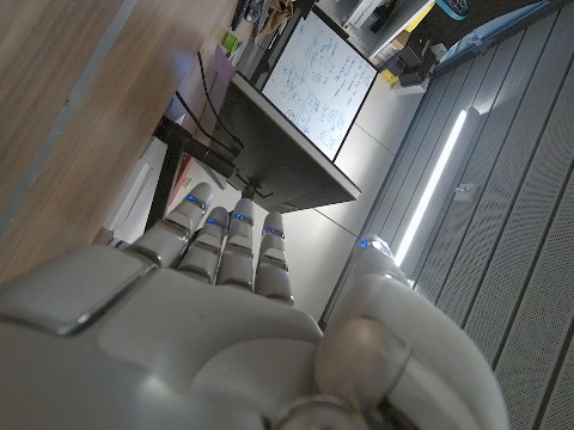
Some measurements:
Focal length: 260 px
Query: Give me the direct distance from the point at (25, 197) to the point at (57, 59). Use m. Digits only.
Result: 0.12
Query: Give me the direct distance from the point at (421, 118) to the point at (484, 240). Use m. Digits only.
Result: 1.56
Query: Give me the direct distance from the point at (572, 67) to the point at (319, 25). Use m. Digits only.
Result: 1.66
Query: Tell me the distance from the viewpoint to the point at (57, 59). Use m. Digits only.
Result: 0.21
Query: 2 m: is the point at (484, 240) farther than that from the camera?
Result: No.
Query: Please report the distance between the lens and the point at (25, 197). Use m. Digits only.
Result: 0.25
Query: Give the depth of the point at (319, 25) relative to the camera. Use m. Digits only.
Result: 2.17
